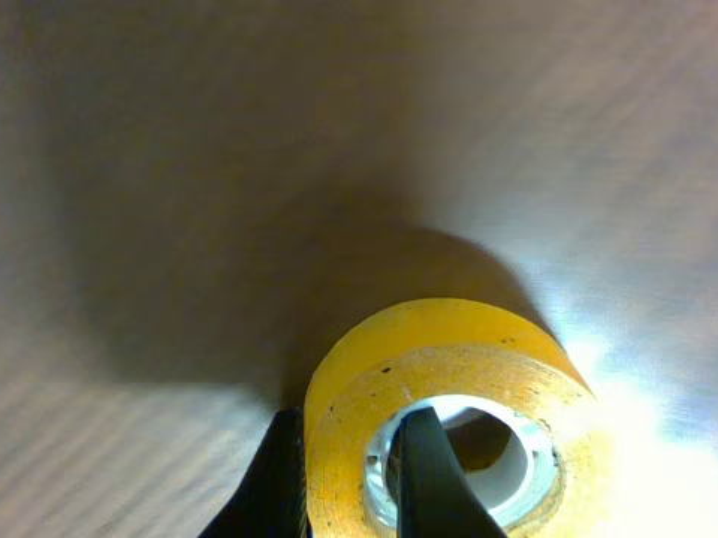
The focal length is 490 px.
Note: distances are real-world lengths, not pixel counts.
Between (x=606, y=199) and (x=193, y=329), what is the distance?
0.254ft

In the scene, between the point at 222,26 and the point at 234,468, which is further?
the point at 234,468

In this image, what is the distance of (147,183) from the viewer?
0.081 metres

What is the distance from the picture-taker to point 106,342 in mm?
91

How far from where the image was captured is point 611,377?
0.317ft

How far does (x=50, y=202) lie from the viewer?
0.081 meters

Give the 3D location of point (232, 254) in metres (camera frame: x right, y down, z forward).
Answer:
(-0.022, -0.003, 0.086)

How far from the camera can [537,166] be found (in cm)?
8.2

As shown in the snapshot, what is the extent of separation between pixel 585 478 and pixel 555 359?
2.1 centimetres

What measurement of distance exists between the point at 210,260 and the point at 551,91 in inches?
2.51

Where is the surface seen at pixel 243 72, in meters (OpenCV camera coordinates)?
(-0.018, -0.031, 0.075)

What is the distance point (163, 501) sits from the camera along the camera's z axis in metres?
0.105

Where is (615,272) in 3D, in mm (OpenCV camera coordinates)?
(46, 1, 89)

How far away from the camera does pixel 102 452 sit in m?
0.100

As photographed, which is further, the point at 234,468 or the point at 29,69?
the point at 234,468

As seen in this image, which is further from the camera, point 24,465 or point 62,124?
point 24,465

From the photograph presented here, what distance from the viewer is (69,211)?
8.2 cm

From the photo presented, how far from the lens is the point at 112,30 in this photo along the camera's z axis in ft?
0.238

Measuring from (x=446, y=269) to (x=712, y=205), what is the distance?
47 millimetres

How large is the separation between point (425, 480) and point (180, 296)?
5.3 cm

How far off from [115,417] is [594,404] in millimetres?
90
